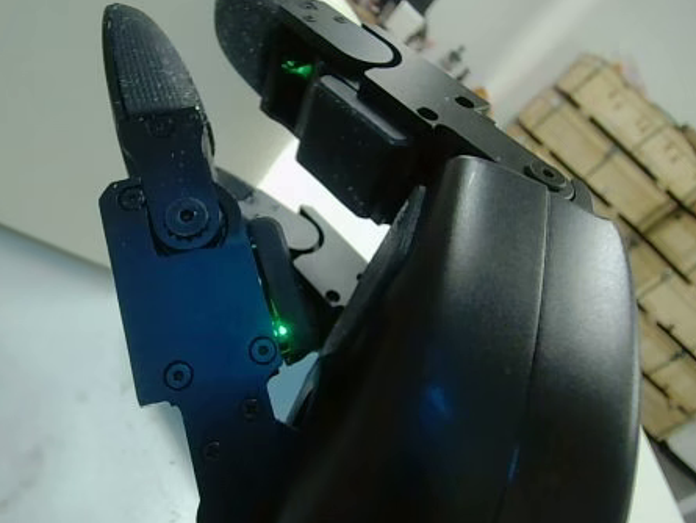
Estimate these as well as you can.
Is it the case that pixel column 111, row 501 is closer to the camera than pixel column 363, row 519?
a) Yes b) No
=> b) No
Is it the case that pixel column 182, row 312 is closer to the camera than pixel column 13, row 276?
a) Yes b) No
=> a) Yes
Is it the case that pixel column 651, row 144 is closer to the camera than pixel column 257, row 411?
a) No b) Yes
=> a) No
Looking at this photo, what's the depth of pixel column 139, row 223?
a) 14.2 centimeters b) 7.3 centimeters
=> b) 7.3 centimeters
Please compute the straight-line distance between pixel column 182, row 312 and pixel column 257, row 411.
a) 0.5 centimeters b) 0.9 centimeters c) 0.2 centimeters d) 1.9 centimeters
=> d) 1.9 centimeters
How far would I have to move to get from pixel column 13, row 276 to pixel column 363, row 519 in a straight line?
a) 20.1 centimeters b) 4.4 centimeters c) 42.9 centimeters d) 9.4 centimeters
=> a) 20.1 centimeters
